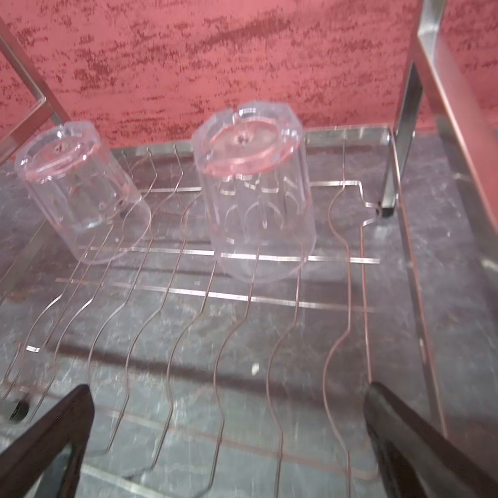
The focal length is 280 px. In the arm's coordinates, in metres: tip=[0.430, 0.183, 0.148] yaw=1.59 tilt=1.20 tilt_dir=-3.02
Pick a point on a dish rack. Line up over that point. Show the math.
Dish rack: pixel (183, 343)
Going straight down, the gripper lands at: (270, 453)
Offset right in the image: about -0.070 m
Offset up in the image: about 0.078 m
Image right, in the arm's axes = (cos(yaw), sin(yaw)) = (cos(1.59), sin(1.59)) = (-0.019, 1.000)
Image up, in the arm's axes = (-sin(yaw), cos(yaw)) = (-1.000, -0.019)
Move = offset right * image right + offset up * image up = -0.070 * (-0.019, 1.000) + 0.078 * (-1.000, -0.019) = (-0.077, -0.071) m
Target = tip + move = (0.430, 0.183) + (-0.077, -0.071) = (0.353, 0.112) m
Length of the move = sqrt((-0.077)^2 + (-0.071)^2) = 0.105 m
Lined up to begin with (within 0.02 m)? 0.105 >= 0.02, so no
